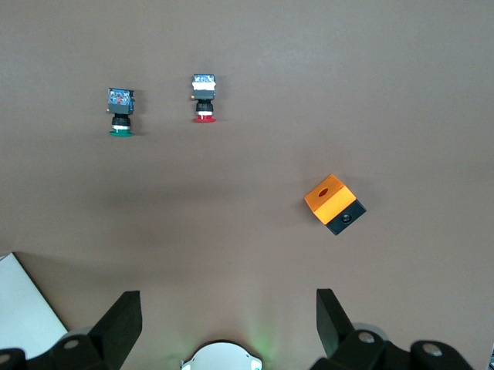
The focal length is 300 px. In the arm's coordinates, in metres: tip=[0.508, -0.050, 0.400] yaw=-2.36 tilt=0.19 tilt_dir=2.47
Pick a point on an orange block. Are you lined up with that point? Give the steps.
Orange block: at (329, 196)
Where the gripper would land: (235, 151)
Offset right in the picture: about 0.164 m
Offset up in the picture: about -0.071 m
Picture right, in the arm's axes = (cos(yaw), sin(yaw)) = (cos(-2.36), sin(-2.36)) = (-0.710, -0.704)
Picture up, in the arm's axes = (-sin(yaw), cos(yaw)) = (0.704, -0.710)
Move = offset right * picture right + offset up * picture up = 0.164 * (-0.710, -0.704) + (-0.071) * (0.704, -0.710) = (-0.166, -0.065) m
New position = tip + move = (0.508, -0.050) + (-0.166, -0.065) = (0.342, -0.115) m
Distance to move = sqrt((-0.166)^2 + (-0.065)^2) = 0.178 m
Lined up (within 0.02 m)? 0.178 >= 0.02, so no
